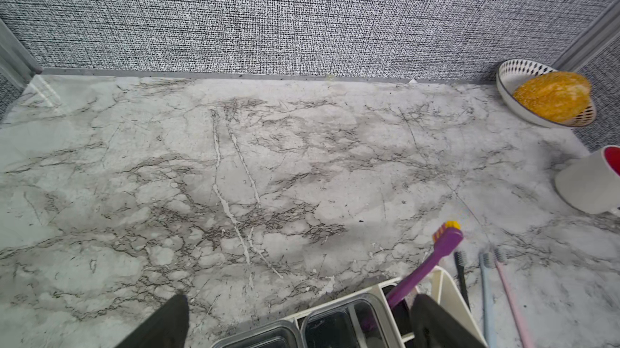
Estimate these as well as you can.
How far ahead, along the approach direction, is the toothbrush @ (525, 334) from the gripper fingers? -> 12.1 cm
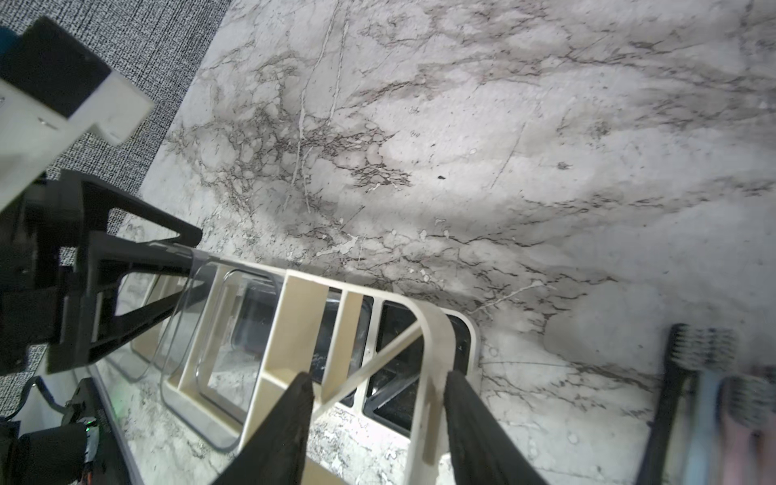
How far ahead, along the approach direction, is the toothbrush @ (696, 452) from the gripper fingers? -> 1.2 cm
